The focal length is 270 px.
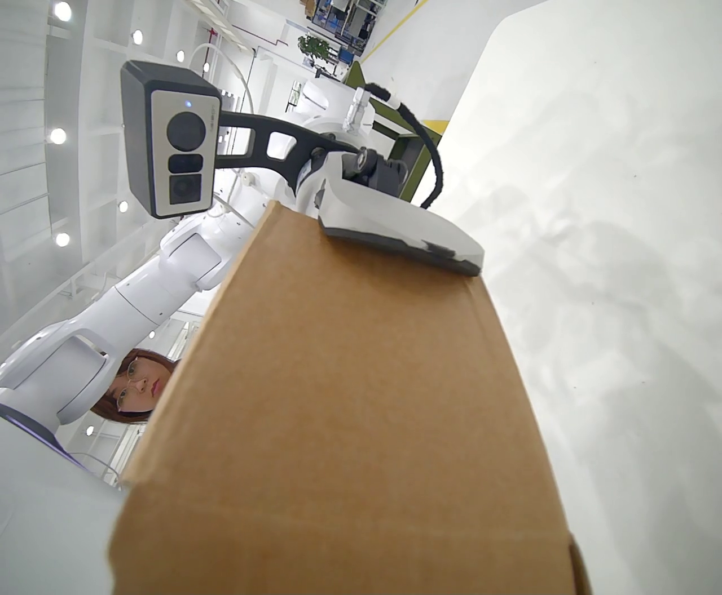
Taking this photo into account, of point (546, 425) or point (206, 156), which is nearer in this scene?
point (206, 156)

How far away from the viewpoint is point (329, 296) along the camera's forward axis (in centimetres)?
7.0

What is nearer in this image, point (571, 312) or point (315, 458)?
point (315, 458)

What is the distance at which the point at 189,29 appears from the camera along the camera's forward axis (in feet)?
13.985

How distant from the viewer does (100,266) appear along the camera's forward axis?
4238mm

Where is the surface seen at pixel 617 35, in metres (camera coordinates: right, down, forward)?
(0.258, -0.240, 0.227)

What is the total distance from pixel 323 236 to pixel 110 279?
6.085m

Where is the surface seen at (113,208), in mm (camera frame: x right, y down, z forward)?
(-3940, -1175, 4206)

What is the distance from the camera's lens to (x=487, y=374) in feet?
0.221

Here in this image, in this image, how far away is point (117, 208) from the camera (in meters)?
4.278

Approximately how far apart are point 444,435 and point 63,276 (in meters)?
5.649

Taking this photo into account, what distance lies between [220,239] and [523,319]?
39.3 centimetres

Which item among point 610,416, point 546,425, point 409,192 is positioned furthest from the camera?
point 409,192

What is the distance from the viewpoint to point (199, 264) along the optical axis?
0.411m

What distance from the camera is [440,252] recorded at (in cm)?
8.5

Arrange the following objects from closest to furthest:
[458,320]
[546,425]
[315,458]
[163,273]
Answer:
[315,458] < [458,320] < [546,425] < [163,273]

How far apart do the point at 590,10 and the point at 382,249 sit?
1.382 feet

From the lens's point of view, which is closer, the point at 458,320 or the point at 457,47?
the point at 458,320

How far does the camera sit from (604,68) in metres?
0.237

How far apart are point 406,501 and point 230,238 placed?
0.390 metres

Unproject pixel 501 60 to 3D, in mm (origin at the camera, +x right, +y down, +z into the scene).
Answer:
(225, -339, 392)

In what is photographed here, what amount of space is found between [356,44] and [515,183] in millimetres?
5108

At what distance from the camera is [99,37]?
9.719 feet
